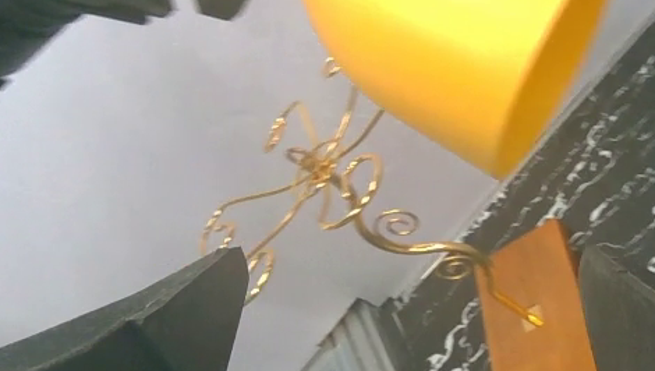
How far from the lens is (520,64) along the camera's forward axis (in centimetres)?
15.6

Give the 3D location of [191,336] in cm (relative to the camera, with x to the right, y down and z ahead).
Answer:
(-2.5, 2.8, 11.8)

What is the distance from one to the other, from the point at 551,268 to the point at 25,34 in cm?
51.3

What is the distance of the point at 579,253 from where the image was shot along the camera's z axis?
624mm

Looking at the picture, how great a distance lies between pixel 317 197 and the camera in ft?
2.62

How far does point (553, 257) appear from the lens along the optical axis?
62.5 centimetres

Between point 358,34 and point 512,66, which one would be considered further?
point 358,34

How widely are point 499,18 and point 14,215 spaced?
690mm

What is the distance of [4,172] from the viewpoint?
702 millimetres

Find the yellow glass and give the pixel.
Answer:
(441, 7)

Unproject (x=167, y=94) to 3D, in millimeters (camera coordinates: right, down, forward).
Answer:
(-173, -101, 701)

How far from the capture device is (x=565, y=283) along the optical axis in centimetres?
59.5

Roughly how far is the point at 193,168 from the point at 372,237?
0.988 ft

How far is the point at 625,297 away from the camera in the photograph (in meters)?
0.11

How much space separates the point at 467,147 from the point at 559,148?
598 millimetres

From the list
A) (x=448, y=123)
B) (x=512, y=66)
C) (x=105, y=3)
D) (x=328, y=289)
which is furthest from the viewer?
(x=328, y=289)

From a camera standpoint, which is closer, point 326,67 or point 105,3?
point 105,3

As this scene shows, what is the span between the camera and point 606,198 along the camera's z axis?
0.63 meters
